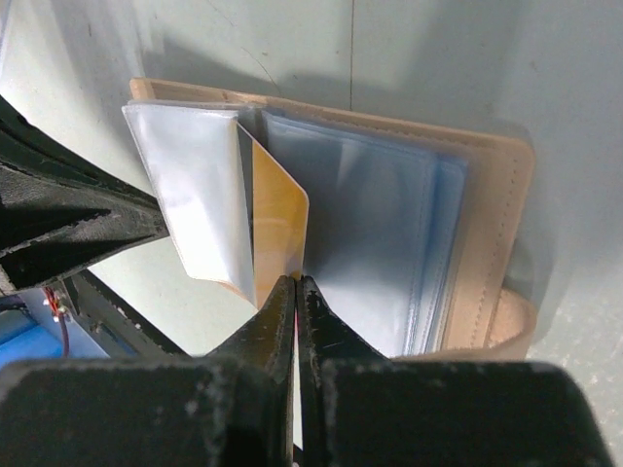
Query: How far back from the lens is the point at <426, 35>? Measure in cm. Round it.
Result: Close to 10 cm.
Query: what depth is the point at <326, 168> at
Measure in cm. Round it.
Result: 14 cm from the camera.
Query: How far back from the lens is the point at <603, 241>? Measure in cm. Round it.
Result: Depth: 10 cm.
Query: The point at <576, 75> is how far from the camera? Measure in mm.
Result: 85 mm.
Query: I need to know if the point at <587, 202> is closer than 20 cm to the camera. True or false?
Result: true
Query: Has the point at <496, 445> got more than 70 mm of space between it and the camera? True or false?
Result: false
